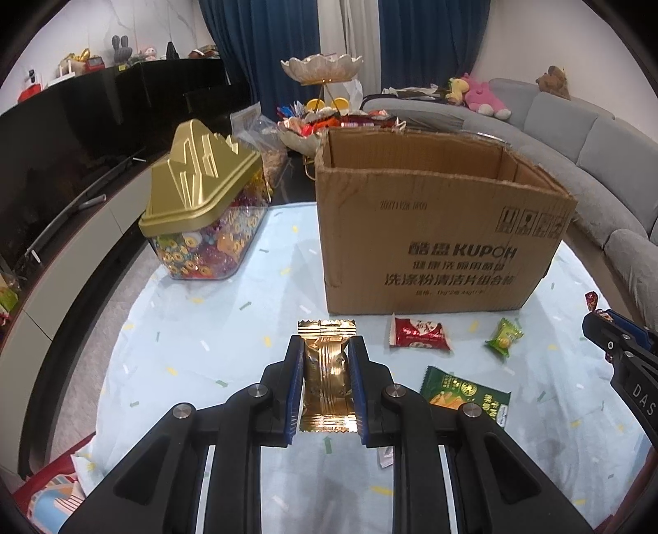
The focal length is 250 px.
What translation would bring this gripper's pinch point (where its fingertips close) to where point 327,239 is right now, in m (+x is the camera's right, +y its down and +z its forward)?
(0.001, -0.064, 0.055)

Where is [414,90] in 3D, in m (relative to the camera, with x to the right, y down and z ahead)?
(0.757, -1.612, 1.624)

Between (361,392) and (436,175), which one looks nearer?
(361,392)

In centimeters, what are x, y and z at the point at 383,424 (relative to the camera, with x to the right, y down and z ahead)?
(1.7, 4.3, 6.5)

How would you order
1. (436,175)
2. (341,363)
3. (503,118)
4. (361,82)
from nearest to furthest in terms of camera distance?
1. (341,363)
2. (436,175)
3. (503,118)
4. (361,82)

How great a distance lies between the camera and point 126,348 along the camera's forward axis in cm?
23.2

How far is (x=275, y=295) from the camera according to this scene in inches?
11.06

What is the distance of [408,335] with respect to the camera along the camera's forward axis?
0.707 feet

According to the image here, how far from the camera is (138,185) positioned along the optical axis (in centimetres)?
100.4

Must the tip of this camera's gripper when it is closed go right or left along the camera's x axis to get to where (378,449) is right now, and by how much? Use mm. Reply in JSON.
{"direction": "right", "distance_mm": 41}

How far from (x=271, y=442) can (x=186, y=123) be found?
347mm

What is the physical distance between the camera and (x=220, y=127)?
1.553 meters

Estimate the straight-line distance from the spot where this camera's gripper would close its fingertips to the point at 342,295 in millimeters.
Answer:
102

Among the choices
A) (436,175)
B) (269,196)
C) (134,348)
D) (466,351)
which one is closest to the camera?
(436,175)

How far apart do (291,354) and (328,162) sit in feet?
0.658

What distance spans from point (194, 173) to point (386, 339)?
0.282m

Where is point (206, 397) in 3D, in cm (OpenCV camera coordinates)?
(-11.0, 10.9, 19.7)

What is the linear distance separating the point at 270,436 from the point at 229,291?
9.96 inches

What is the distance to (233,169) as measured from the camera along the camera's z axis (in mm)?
303

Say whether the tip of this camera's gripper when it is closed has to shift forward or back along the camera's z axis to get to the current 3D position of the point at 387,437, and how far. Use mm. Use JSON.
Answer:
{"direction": "back", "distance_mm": 69}

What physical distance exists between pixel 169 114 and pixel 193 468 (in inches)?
70.97

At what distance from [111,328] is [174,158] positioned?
95.9 centimetres

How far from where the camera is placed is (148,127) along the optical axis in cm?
115.4

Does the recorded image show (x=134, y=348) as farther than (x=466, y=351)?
Yes

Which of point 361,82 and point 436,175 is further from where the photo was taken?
point 361,82

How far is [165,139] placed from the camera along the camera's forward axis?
1236 millimetres

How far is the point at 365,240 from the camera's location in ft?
0.599
